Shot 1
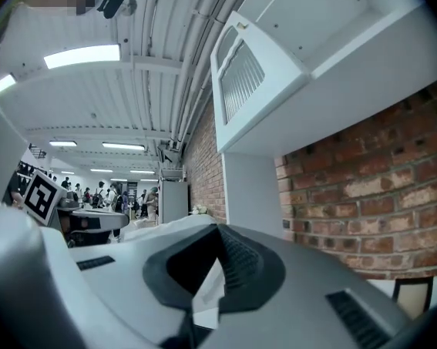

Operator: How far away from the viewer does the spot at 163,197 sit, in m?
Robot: 2.05
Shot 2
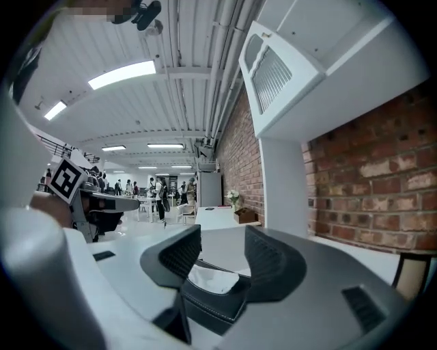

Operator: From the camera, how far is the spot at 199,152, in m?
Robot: 3.67
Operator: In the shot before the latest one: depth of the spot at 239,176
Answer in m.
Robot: 0.36
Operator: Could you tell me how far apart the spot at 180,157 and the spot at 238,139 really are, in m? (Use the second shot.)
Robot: 3.09
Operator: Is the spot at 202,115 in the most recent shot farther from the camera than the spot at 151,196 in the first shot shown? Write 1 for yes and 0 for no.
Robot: 0
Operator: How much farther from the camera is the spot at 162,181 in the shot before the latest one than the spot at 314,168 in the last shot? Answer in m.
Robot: 1.72
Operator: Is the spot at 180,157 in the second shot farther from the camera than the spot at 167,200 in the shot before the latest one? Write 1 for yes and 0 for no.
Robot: 1
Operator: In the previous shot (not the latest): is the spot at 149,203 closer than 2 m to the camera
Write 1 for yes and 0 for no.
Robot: 0
